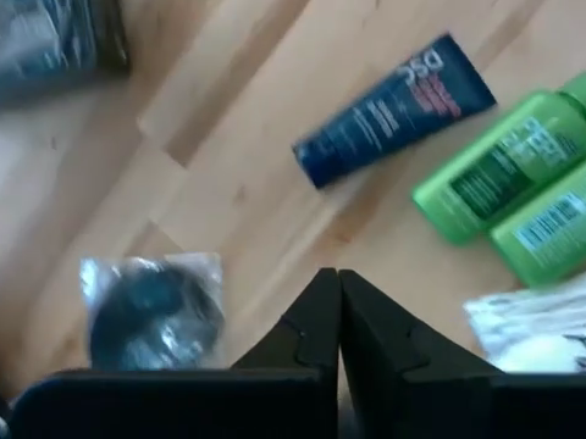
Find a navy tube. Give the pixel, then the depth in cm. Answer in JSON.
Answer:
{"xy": [393, 111], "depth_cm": 19.8}

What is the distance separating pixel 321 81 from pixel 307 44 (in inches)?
0.88

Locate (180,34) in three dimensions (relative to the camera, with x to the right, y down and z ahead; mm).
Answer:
(-68, -111, 238)

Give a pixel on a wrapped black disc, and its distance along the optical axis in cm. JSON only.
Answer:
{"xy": [155, 310], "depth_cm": 24.8}

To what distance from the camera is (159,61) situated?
0.241 metres

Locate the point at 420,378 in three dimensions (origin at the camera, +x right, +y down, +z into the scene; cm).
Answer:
(1.7, 2.1, 5.1)

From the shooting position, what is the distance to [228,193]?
23.9 cm

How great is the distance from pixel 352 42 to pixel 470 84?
67 mm

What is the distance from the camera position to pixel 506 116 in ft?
0.625

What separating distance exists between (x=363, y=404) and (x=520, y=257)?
0.489 feet

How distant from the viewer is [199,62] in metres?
0.237

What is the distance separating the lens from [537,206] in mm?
185

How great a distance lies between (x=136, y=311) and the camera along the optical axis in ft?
0.820

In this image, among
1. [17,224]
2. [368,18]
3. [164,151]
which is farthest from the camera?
[17,224]

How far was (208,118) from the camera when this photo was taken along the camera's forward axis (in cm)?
23.8

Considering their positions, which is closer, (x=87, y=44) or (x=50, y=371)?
(x=87, y=44)

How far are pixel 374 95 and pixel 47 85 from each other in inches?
7.56

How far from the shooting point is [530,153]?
0.183 meters

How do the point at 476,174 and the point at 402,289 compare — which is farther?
the point at 402,289
